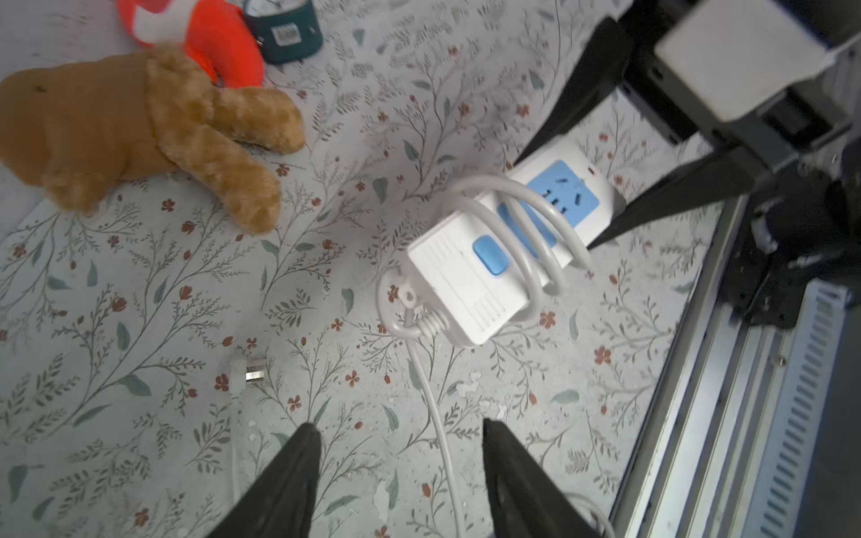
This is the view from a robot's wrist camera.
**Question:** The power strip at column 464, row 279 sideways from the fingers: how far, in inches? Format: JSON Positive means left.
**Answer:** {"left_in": -1.1}

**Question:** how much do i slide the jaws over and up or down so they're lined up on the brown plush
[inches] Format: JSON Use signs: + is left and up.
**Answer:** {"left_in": 10.1, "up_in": 3.0}

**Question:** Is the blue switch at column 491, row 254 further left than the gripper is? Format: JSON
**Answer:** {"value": false}

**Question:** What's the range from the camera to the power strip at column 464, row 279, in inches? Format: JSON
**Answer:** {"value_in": 6.1}

